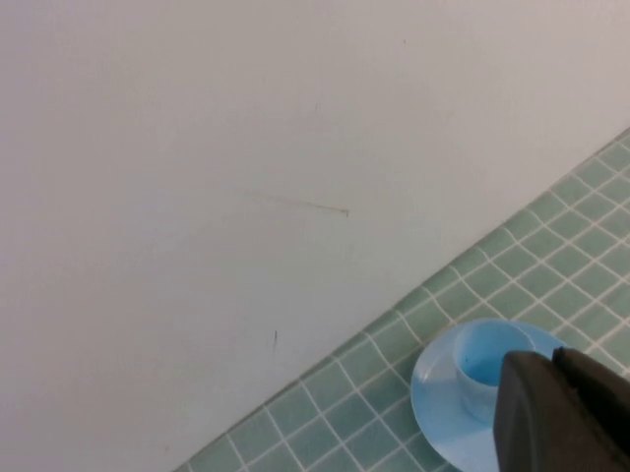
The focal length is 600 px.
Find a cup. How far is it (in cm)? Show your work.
Pixel: (480, 356)
Opposite edges: (462, 400), (507, 322)
Size in pixels = √((507 - 462)² + (400 - 322)²) = 90 px
Real size ≈ 9.1 cm
Depth = focal length × real size / size in pixels = 600 × 9.1 / 90 = 60.7 cm
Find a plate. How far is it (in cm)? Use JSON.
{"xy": [433, 403], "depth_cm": 63.1}
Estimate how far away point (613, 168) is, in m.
0.837
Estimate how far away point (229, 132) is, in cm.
45.1
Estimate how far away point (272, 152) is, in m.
0.486
